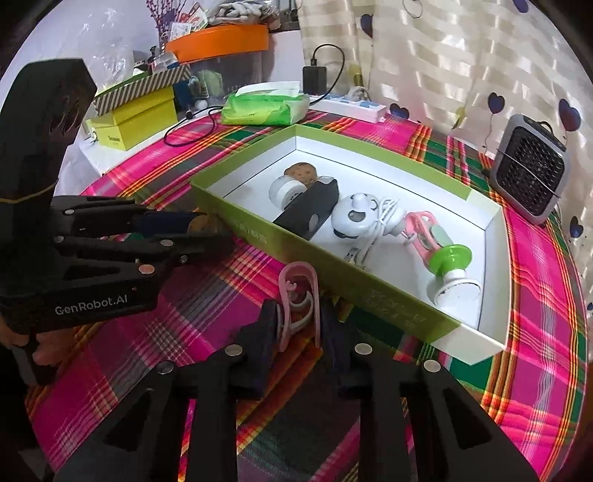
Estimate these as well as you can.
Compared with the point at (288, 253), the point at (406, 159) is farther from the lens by 4.9 cm.
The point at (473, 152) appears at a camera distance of 32.0 cm.
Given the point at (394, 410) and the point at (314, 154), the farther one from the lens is the point at (314, 154).
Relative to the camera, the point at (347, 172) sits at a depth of 22.6 cm.
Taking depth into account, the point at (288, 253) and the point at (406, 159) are 14.9 cm apart.
